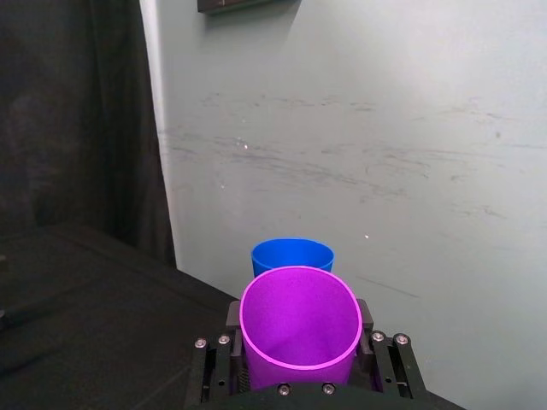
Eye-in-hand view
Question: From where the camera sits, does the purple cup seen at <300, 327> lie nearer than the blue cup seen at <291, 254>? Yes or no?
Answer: Yes

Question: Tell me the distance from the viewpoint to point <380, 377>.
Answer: 12.6 cm

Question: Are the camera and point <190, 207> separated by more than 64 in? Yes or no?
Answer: No

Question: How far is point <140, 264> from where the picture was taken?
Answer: 61.7 cm

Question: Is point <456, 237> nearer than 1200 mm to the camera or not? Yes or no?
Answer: Yes

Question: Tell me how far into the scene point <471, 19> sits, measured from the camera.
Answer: 47.2 cm

